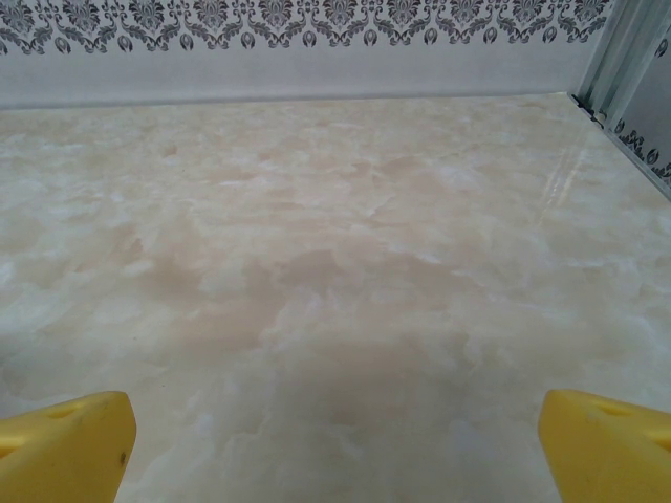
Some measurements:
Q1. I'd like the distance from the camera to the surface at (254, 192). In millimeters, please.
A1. 298 mm

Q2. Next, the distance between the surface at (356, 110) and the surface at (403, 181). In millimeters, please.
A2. 116 mm

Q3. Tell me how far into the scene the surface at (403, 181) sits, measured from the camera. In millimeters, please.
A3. 308 mm

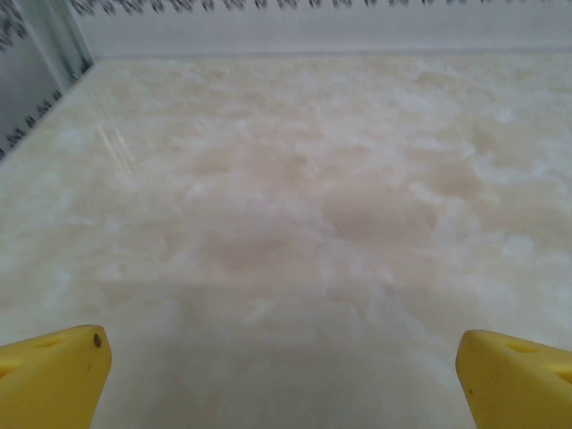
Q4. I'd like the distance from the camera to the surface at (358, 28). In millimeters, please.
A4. 384 mm

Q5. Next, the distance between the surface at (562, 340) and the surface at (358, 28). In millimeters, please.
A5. 349 mm

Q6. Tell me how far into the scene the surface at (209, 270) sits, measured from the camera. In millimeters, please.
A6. 202 mm

